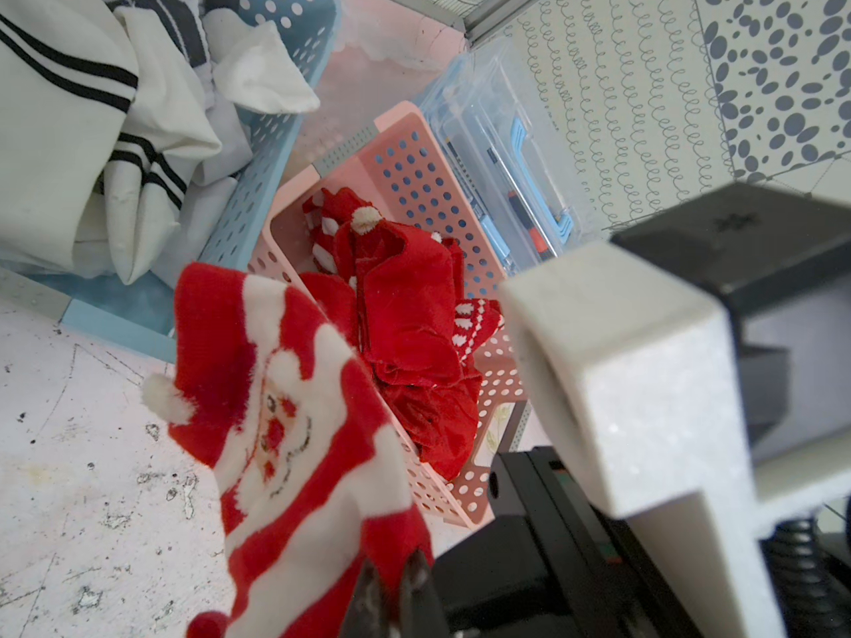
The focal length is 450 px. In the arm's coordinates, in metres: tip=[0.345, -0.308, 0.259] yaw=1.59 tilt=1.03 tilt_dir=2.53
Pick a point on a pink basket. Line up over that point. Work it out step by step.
Pink basket: at (396, 173)
Going straight down, the gripper lands at: (105, 511)
Error right in the image: about 0.192 m
Error up in the image: about 0.282 m
Image right, in the arm's axes = (cos(yaw), sin(yaw)) = (cos(1.59), sin(1.59)) = (-0.019, 1.000)
Image up, in the arm's axes = (-sin(yaw), cos(yaw)) = (-1.000, -0.019)
Move = error right * image right + error up * image up = 0.192 * (-0.019, 1.000) + 0.282 * (-1.000, -0.019) = (-0.286, 0.187) m
Goal = tip + move = (0.345, -0.308) + (-0.286, 0.187) = (0.059, -0.121) m
Distance to move = sqrt((-0.286)^2 + 0.187^2) = 0.342 m
Lined up already (within 0.02 m)? 0.342 >= 0.02, so no
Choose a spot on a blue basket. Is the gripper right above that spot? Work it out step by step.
Blue basket: at (268, 1)
Going straight down, the gripper lands at: (105, 511)
Error right in the image: about 0.039 m
Error up in the image: about 0.346 m
Image right, in the arm's axes = (cos(yaw), sin(yaw)) = (cos(1.59), sin(1.59)) = (-0.019, 1.000)
Image up, in the arm's axes = (-sin(yaw), cos(yaw)) = (-1.000, -0.019)
Move = error right * image right + error up * image up = 0.039 * (-0.019, 1.000) + 0.346 * (-1.000, -0.019) = (-0.347, 0.032) m
Goal = tip + move = (0.345, -0.308) + (-0.347, 0.032) = (-0.002, -0.276) m
Distance to move = sqrt((-0.347)^2 + 0.032^2) = 0.348 m
Lined up (within 0.02 m)? 0.348 >= 0.02, so no
